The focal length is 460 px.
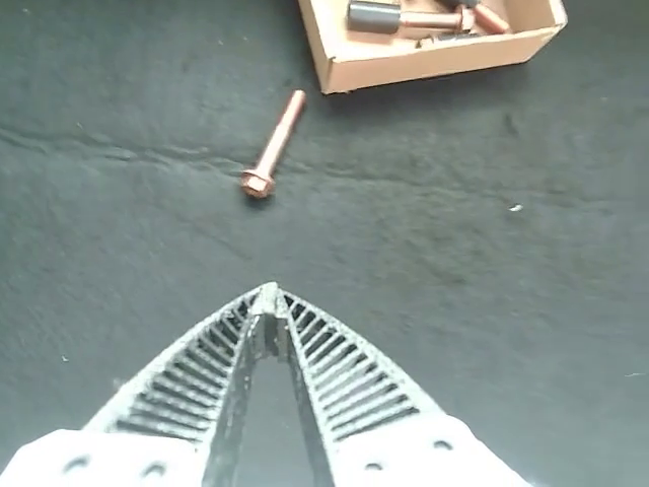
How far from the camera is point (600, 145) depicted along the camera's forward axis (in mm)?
319

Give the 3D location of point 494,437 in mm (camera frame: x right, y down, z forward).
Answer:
(93, 109, 255)

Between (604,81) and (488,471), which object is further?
(604,81)

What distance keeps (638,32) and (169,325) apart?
40.7 centimetres

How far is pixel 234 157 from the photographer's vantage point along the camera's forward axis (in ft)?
1.015

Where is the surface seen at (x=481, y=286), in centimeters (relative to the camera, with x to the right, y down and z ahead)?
(9.5, 2.8, 28.3)

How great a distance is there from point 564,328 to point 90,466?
0.273m

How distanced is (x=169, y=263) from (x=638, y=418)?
11.39 inches

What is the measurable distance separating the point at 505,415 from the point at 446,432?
0.677ft

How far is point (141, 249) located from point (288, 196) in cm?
9.8

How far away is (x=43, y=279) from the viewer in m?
0.278

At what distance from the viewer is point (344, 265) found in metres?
0.285

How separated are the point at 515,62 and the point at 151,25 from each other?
0.274 m

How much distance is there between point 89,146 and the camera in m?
0.310

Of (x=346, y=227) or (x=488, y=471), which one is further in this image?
(x=346, y=227)

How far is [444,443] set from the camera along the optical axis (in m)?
0.080

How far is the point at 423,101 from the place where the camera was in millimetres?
328

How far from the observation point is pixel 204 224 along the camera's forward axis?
29.2cm

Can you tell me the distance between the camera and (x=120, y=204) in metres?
0.296

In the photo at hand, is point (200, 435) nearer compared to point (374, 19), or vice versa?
point (200, 435)

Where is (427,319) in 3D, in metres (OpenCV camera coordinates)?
(0.061, 0.047, 0.276)
